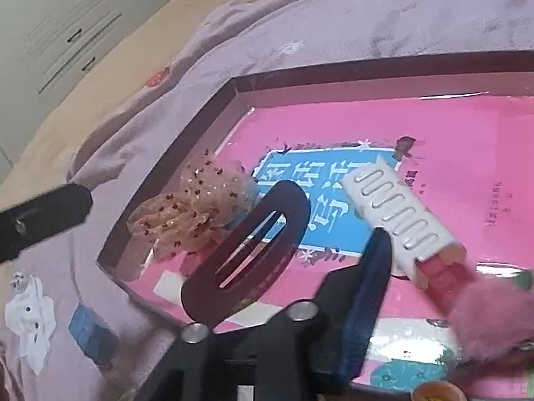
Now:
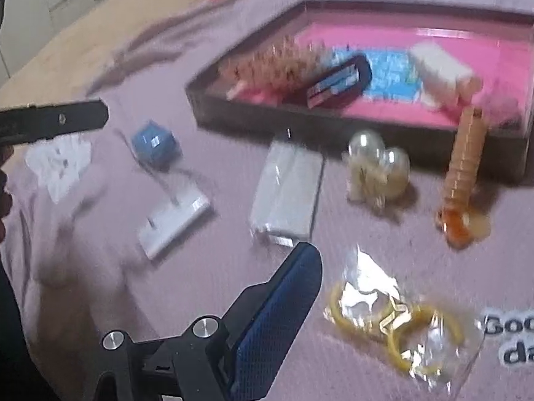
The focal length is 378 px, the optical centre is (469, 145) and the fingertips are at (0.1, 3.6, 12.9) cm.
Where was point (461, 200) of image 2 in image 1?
out of view
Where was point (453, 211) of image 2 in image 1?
out of view
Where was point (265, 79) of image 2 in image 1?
[179, 235]
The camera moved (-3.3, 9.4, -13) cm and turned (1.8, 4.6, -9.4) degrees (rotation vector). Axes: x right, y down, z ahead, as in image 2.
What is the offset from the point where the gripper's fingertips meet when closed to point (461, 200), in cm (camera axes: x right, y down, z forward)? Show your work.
Match in image 1: out of view, so can't triangulate
Depth ≈ 22.2 cm
Right of the camera = (x − centre x) × depth / focal length = (461 − 469) × 22.2 / 378 = -0.5 cm
Down from the camera = (y − centre y) × depth / focal length = (200 − 145) × 22.2 / 378 = 3.2 cm
From the fingertips = (right, down, depth) − fingertips = (-0.5, 3.2, 22.2) − (0.1, 3.6, 12.9) = (-0.6, -0.4, 9.3) cm
Is that point where the fingertips would close? no
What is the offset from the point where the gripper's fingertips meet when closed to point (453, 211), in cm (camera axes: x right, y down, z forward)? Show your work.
Match in image 1: out of view, so can't triangulate
Depth ≈ 22.3 cm
Right of the camera = (x − centre x) × depth / focal length = (453 − 469) × 22.3 / 378 = -0.9 cm
Down from the camera = (y − centre y) × depth / focal length = (211 − 145) × 22.3 / 378 = 3.9 cm
From the fingertips = (right, down, depth) − fingertips = (-0.9, 3.9, 22.3) − (0.1, 3.6, 12.9) = (-1.0, 0.3, 9.4) cm
Is that point where the fingertips would close? no
